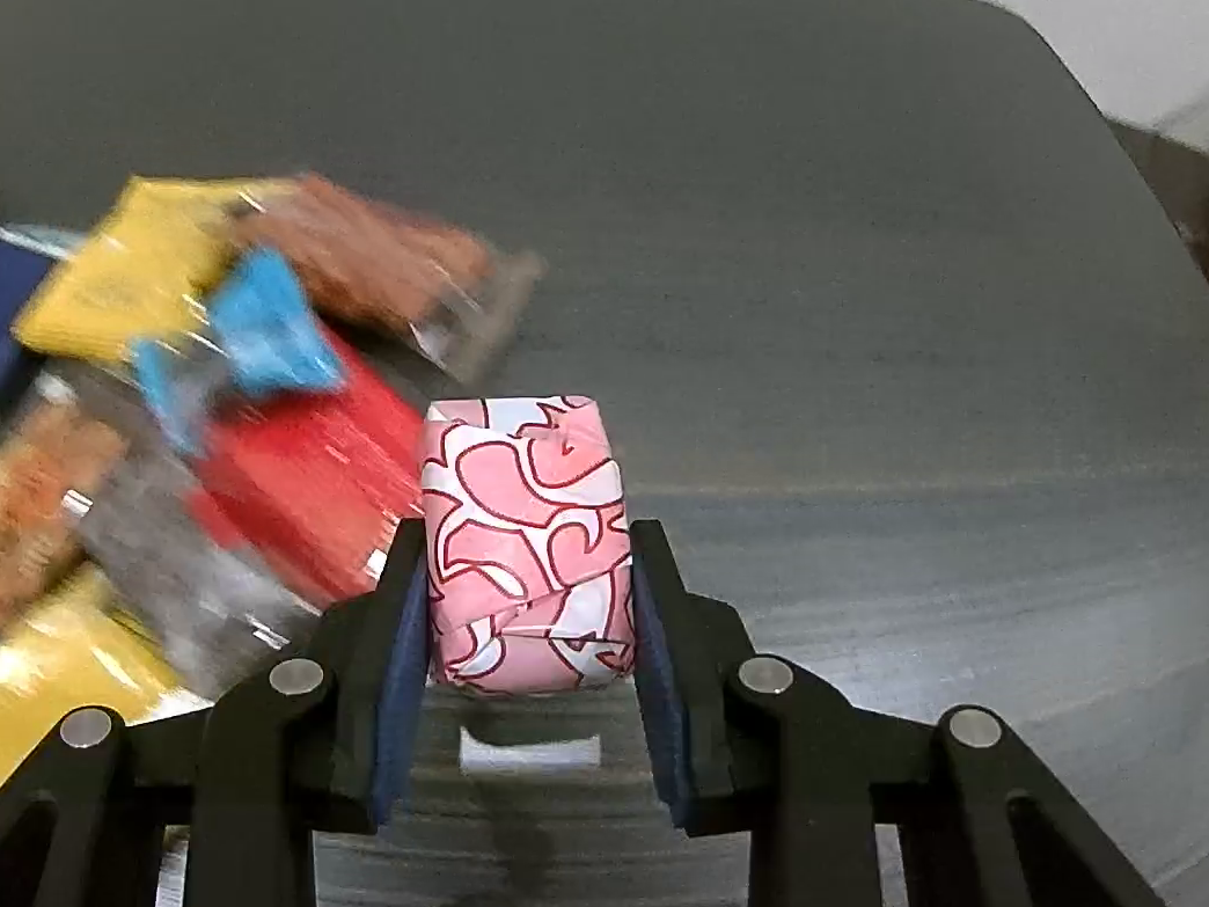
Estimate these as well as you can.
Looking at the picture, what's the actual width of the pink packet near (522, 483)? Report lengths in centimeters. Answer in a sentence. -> Edge to edge, the pink packet near (522, 483) spans 3.1 cm.
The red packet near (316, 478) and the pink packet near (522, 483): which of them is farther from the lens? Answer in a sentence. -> When the red packet near (316, 478) and the pink packet near (522, 483) are compared by camera distance, the farther is the red packet.
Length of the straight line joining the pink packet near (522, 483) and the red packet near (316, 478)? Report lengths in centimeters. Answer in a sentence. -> The straight-line distance between the pink packet near (522, 483) and the red packet near (316, 478) is 7.8 cm.
